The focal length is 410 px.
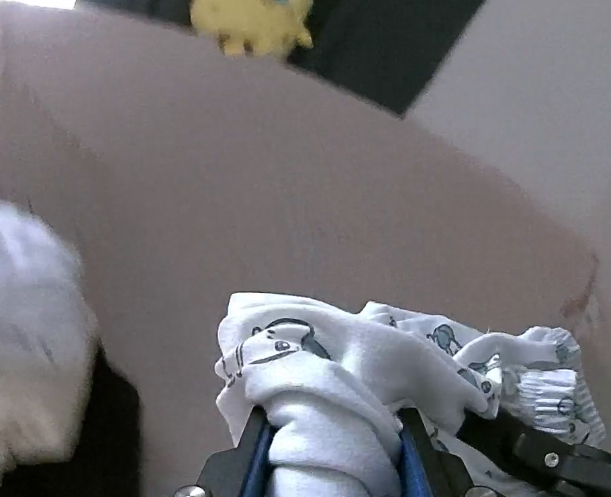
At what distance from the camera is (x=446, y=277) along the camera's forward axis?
688 mm

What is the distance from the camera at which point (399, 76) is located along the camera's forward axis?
2.036ft

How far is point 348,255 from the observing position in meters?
0.602

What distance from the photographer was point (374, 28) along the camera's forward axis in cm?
57.7

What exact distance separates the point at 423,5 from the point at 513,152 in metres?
0.312

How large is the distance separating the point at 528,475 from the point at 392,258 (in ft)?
1.790

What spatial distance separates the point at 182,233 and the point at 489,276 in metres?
0.555

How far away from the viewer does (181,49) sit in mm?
481

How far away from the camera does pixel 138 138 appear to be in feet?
1.582

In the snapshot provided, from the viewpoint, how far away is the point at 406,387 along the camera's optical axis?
114 mm

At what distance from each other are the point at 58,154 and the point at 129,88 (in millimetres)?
120

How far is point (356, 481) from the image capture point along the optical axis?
8.5cm

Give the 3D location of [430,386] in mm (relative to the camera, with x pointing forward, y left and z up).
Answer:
(117, -38, -42)

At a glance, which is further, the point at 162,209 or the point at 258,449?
the point at 162,209

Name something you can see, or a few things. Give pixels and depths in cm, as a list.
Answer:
- bed (239, 187): 53.3 cm
- garment (326, 381): 9.8 cm
- plush toy (249, 9): 49.6 cm

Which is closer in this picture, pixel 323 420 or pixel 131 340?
pixel 323 420

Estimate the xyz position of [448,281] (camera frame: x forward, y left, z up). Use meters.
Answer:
(0.690, -0.248, -0.054)
